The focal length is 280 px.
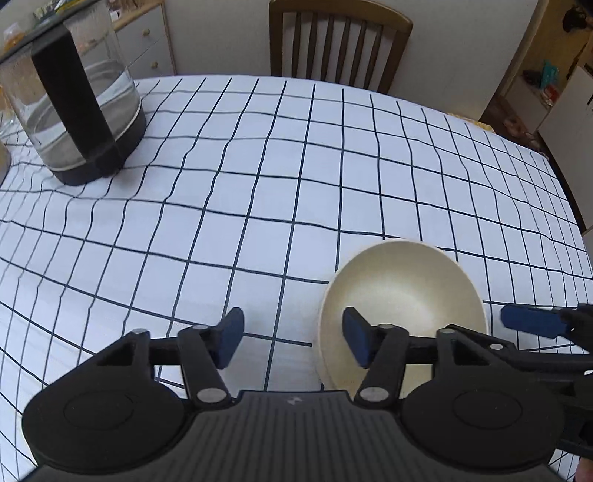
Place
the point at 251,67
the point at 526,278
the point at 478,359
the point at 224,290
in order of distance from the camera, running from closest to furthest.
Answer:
the point at 478,359
the point at 224,290
the point at 526,278
the point at 251,67

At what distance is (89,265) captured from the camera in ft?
0.63

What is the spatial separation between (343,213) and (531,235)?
24.4 centimetres

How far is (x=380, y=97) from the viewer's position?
0.32 metres

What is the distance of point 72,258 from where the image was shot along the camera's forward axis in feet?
0.63

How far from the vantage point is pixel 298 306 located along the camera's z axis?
19.3 cm

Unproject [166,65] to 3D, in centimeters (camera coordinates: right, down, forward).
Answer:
(-46.5, -66.2, 77.3)

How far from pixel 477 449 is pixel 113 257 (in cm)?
25.1

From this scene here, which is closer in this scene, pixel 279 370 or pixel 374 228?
pixel 279 370

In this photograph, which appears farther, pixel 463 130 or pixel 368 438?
pixel 463 130

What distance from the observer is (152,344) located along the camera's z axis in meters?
0.09

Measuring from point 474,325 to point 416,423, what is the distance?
13.1 centimetres

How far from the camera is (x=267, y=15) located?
2.187 ft

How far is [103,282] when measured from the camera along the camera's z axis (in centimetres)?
18.8

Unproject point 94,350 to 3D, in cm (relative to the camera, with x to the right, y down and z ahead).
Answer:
(-15.4, 8.0, 16.2)

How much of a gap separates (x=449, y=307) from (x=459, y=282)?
19 millimetres

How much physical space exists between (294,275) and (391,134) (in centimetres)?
20.4

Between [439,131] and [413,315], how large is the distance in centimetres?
25.6

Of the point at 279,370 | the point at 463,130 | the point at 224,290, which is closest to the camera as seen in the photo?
the point at 279,370

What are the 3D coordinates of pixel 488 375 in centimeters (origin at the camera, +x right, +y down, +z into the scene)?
(5.4, 3.6, 5.7)

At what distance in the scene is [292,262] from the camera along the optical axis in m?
0.21

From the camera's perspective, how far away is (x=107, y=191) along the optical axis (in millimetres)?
226

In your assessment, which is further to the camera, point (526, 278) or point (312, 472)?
point (526, 278)
